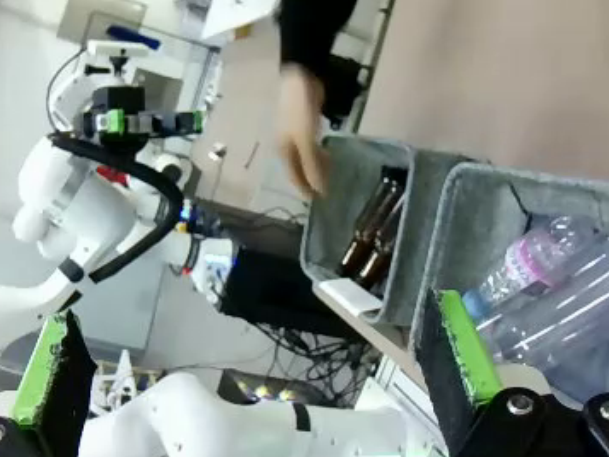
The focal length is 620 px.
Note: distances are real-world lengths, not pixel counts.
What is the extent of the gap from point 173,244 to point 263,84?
2.098ft

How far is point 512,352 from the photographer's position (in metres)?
0.634

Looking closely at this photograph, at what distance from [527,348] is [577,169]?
0.191 metres

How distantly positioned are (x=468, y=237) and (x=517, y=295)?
0.278ft

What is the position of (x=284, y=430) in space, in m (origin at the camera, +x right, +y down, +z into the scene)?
(-0.027, 0.316, 0.938)

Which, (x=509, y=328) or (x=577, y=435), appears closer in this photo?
(x=577, y=435)

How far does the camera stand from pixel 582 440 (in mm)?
99

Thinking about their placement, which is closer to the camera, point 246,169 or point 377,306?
point 377,306

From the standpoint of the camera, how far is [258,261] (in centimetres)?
200.0

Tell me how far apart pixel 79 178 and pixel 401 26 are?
1.979ft

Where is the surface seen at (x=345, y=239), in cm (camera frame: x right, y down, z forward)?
(6.6, 1.8, 99.3)

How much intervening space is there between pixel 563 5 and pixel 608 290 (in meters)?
0.344

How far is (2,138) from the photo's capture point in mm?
5086

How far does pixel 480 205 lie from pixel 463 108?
0.690ft

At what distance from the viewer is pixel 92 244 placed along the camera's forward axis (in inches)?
33.54

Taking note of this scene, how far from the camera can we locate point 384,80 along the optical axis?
106.0cm

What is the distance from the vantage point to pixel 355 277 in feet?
3.139

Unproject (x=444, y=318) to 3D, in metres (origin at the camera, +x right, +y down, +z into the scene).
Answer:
(0.030, 0.019, 0.131)

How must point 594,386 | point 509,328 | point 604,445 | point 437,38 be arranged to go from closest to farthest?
point 604,445 → point 594,386 → point 509,328 → point 437,38

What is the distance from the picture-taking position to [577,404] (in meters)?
0.529

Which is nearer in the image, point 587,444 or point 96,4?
point 587,444

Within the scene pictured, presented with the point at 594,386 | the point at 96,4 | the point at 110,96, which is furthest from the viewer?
the point at 96,4

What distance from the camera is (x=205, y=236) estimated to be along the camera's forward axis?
208.4 centimetres
